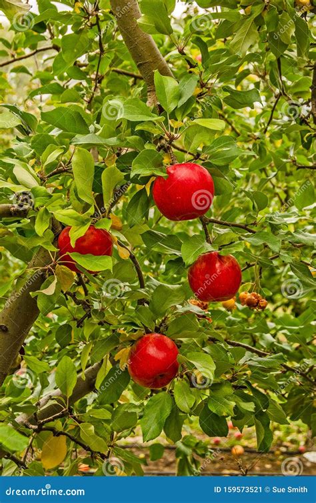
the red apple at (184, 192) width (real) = 3.0 inches.
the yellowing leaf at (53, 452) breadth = 1.5 inches.
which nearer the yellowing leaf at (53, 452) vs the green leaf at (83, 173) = The green leaf.
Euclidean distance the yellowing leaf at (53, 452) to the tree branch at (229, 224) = 18.3 inches.
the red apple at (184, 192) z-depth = 41.0 inches.
